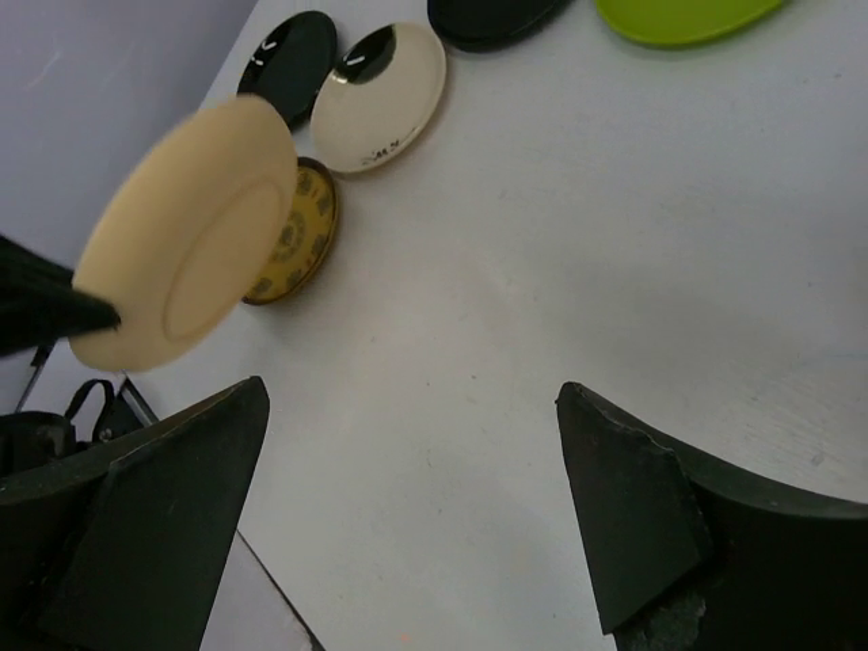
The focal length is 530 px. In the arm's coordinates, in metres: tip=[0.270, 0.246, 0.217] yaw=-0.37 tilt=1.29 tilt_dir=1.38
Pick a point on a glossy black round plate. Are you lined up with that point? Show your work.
Glossy black round plate: pixel (475, 26)
Going straight down, the gripper lands at: (601, 464)
Error right in the image ~ -0.061 m
Error up in the image ~ 0.359 m
Image right, in the arm's axes = (cos(yaw), sin(yaw)) = (cos(-0.37), sin(-0.37)) = (0.932, -0.362)
Image up, in the arm's axes = (-sin(yaw), cos(yaw)) = (0.362, 0.932)
Move = error right * image right + error up * image up = -0.061 * (0.932, -0.362) + 0.359 * (0.362, 0.932) = (0.073, 0.357) m
Goal = tip + move = (0.270, 0.246) + (0.073, 0.357) = (0.343, 0.603) m
Length of the move = sqrt(0.073**2 + 0.357**2) = 0.364 m
Lined up (within 0.02 m)? 0.364 >= 0.02, so no
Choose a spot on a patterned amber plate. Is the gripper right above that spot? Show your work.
Patterned amber plate: pixel (308, 231)
Going straight down, the gripper lands at: (601, 464)
Error right in the image ~ -0.248 m
Error up in the image ~ 0.227 m
Image right, in the arm's axes = (cos(yaw), sin(yaw)) = (cos(-0.37), sin(-0.37)) = (0.932, -0.362)
Image up, in the arm's axes = (-sin(yaw), cos(yaw)) = (0.362, 0.932)
Move = error right * image right + error up * image up = -0.248 * (0.932, -0.362) + 0.227 * (0.362, 0.932) = (-0.149, 0.301) m
Goal = tip + move = (0.270, 0.246) + (-0.149, 0.301) = (0.121, 0.547) m
Length of the move = sqrt((-0.149)**2 + 0.301**2) = 0.336 m
Lined up (within 0.02 m)? 0.336 >= 0.02, so no
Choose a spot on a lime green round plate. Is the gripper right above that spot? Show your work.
Lime green round plate: pixel (667, 23)
Going straight down, the gripper lands at: (601, 464)
Error right in the image ~ 0.079 m
Error up in the image ~ 0.284 m
Image right, in the arm's axes = (cos(yaw), sin(yaw)) = (cos(-0.37), sin(-0.37)) = (0.932, -0.362)
Image up, in the arm's axes = (-sin(yaw), cos(yaw)) = (0.362, 0.932)
Move = error right * image right + error up * image up = 0.079 * (0.932, -0.362) + 0.284 * (0.362, 0.932) = (0.176, 0.236) m
Goal = tip + move = (0.270, 0.246) + (0.176, 0.236) = (0.446, 0.482) m
Length of the move = sqrt(0.176**2 + 0.236**2) = 0.294 m
Lined up (within 0.02 m)? 0.294 >= 0.02, so no
